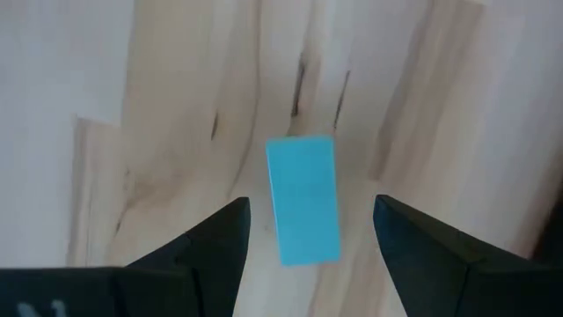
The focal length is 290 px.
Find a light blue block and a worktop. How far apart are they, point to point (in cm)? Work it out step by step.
Light blue block: pixel (304, 198), depth ≈ 13.8 cm
Worktop: pixel (176, 105), depth ≈ 14.1 cm
Gap in the image plane ≈ 7.8 cm
Depth gap = 14.1 - 13.8 = 0.3 cm
Distance = sqrt(gap in the image plane^2 + depth gap^2) = sqrt(7.8^2 + 0.3^2) = 7.8 cm
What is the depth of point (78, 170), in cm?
14.3
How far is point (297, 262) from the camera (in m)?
0.14
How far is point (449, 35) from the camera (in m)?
0.14
